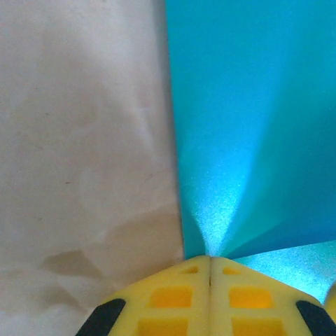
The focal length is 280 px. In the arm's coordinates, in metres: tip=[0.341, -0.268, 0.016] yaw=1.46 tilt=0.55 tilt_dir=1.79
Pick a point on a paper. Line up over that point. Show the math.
Paper: at (283, 127)
Where the gripper would land: (208, 268)
Error right in the picture ≈ 0.027 m
Error up in the picture ≈ 0.047 m
Picture right, in the arm's axes = (cos(yaw), sin(yaw)) = (cos(1.46), sin(1.46)) = (0.111, 0.994)
Picture up, in the arm's axes = (-sin(yaw), cos(yaw)) = (-0.994, 0.111)
Move = error right × picture right + error up × picture up = 0.027 × (0.111, 0.994) + 0.047 × (-0.994, 0.111) = (-0.044, 0.032) m
New position = tip + move = (0.341, -0.268) + (-0.044, 0.032) = (0.297, -0.236) m
Length of the move = √((-0.044)² + 0.032²) = 0.054 m
Lined up before moving (within 0.02 m)? 0.054 ≥ 0.02, so no
